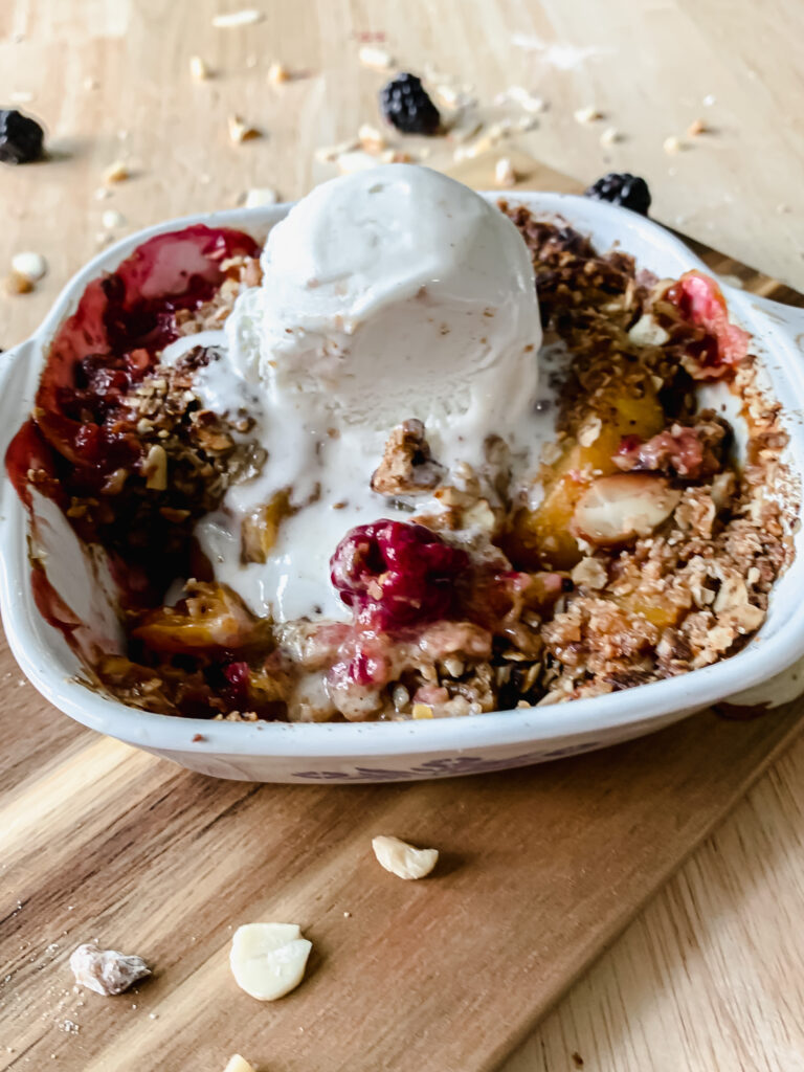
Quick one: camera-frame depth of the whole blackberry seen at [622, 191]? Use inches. 14.4
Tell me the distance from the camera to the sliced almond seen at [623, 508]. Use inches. 10.9
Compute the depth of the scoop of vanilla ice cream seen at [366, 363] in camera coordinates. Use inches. 11.1
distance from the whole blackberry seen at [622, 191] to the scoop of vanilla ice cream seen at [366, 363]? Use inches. 4.6
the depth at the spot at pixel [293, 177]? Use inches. 17.3
